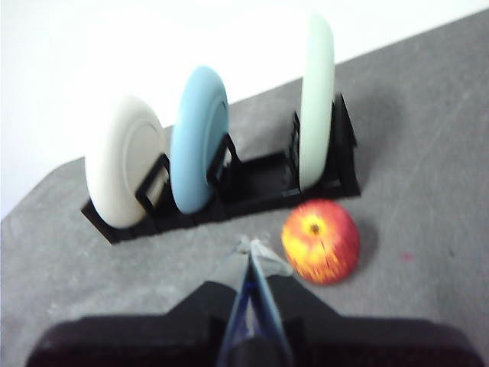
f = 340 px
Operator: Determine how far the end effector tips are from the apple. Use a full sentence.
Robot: The gap between the jaw tips and the apple is about 18.1 centimeters.
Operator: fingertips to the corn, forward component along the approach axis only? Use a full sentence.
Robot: No corn in view, so I can't say.
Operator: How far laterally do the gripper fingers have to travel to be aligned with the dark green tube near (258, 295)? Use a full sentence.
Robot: I don't see any dark green tube in this image.
